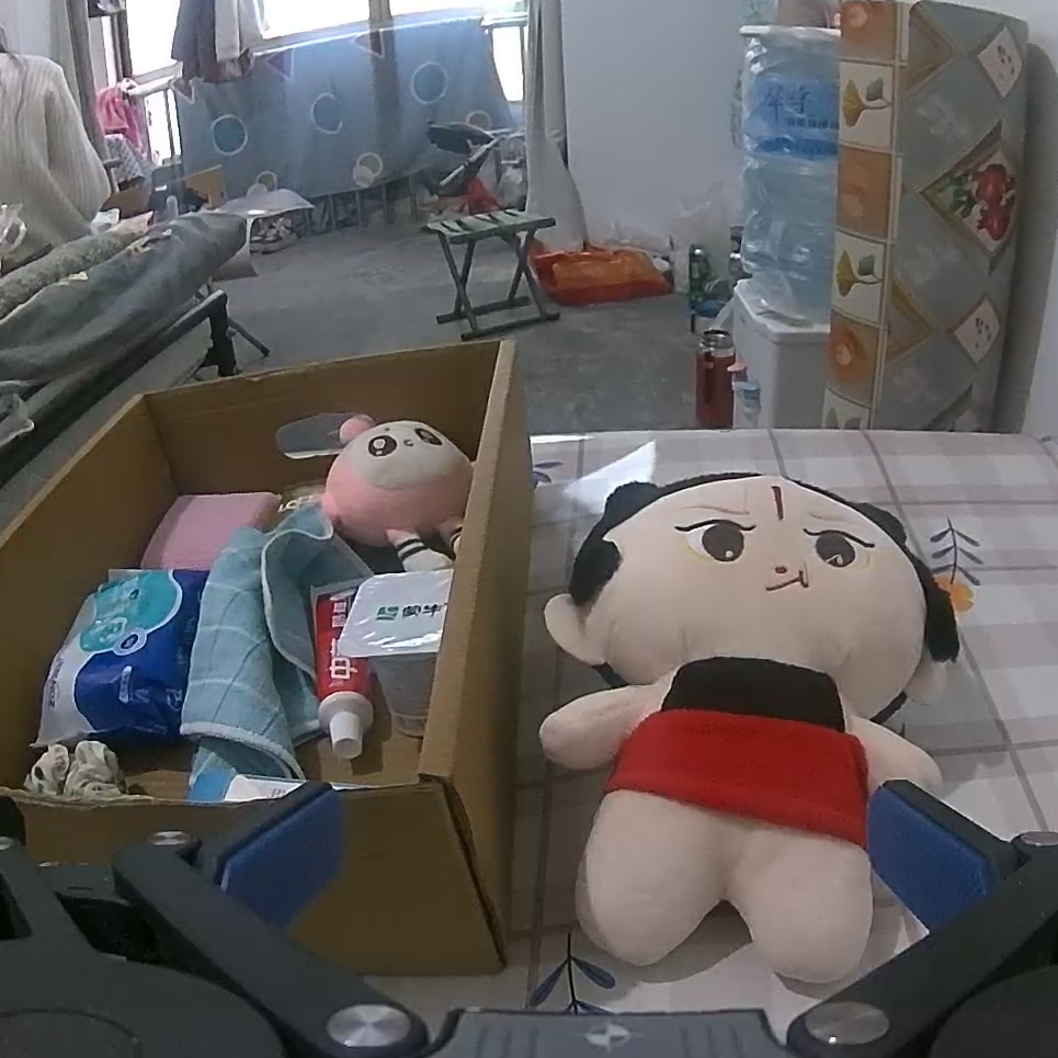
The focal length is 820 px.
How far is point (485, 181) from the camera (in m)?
3.028
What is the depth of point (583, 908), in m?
0.264
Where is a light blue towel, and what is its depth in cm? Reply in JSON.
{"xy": [251, 677], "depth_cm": 36.0}
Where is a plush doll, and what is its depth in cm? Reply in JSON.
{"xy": [763, 617], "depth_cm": 29.0}
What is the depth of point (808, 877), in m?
0.252
